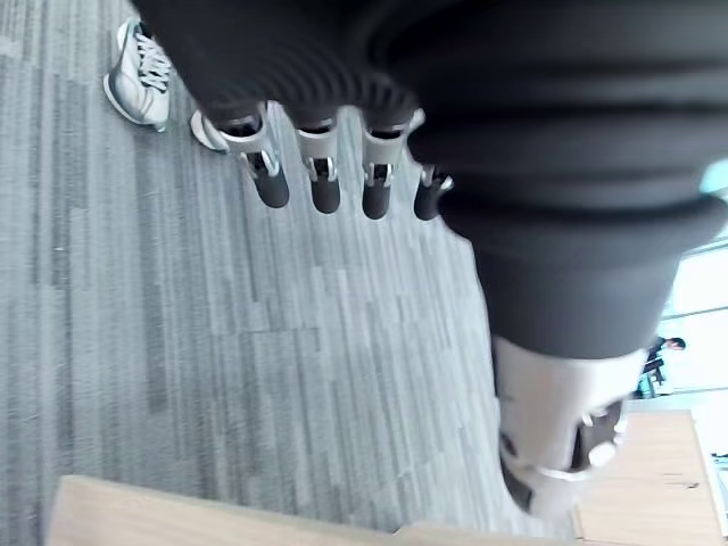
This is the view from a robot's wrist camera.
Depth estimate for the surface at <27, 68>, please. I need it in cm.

Approx. 54.6cm.

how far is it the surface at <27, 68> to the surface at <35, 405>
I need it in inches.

Approx. 20.9in.

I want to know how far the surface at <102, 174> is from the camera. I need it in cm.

Approx. 60.3cm.

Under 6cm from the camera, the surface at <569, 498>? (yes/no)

No.

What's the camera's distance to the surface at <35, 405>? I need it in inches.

Approx. 18.1in.

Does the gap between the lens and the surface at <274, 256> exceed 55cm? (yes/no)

Yes.

